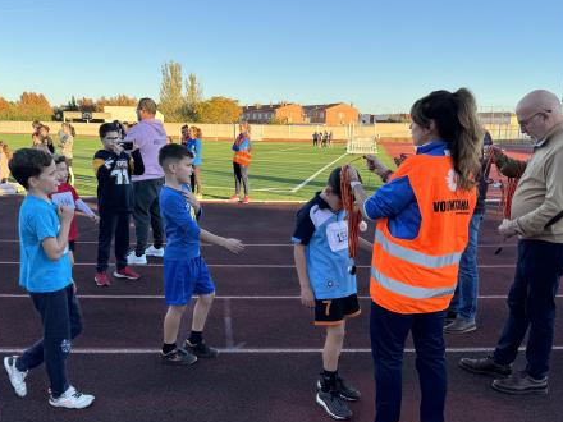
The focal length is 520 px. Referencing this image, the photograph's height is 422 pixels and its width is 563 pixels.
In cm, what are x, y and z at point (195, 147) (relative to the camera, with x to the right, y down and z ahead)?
(-244, -178, 1472)

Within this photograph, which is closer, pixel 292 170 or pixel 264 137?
pixel 292 170

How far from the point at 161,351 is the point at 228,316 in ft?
4.35

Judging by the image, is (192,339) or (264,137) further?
(264,137)

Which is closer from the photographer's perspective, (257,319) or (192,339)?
(192,339)

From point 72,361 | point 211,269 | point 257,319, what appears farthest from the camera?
point 211,269

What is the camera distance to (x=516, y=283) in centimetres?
427

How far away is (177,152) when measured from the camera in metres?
4.13

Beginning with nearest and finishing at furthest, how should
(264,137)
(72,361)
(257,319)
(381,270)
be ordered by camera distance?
(381,270) → (72,361) → (257,319) → (264,137)

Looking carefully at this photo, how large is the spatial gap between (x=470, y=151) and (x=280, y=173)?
20049mm

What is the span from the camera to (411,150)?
41.8 m

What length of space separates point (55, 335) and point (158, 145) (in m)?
4.79

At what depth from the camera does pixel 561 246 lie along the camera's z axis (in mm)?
3954

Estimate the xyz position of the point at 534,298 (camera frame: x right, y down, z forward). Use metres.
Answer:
(1.89, 0.66, 4.06)

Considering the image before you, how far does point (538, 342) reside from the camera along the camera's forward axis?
4.08 m

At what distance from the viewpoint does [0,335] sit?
15.8 feet

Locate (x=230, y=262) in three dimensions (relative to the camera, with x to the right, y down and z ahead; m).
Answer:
(-0.79, 0.81, 8.10)

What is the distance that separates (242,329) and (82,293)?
2298 millimetres

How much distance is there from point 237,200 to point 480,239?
254 inches

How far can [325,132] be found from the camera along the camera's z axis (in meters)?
53.7

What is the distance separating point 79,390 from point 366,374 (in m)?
2.31

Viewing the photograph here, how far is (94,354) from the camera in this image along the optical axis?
4.47m

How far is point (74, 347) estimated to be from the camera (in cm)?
461
